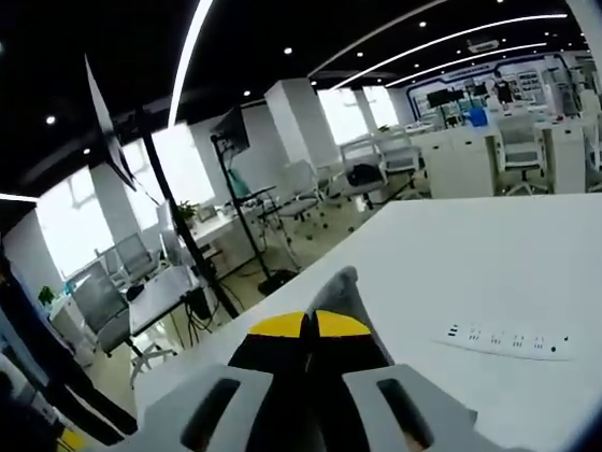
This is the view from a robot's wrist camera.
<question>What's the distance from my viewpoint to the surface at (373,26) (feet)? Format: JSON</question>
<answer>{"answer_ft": 8.2}</answer>
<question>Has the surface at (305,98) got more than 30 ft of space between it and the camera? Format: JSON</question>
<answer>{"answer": false}</answer>
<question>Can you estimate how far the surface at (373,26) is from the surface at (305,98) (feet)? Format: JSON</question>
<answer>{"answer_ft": 6.6}</answer>
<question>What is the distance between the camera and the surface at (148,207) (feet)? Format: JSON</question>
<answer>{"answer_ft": 12.3}</answer>
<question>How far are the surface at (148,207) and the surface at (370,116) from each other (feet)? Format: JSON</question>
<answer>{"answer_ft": 18.2}</answer>
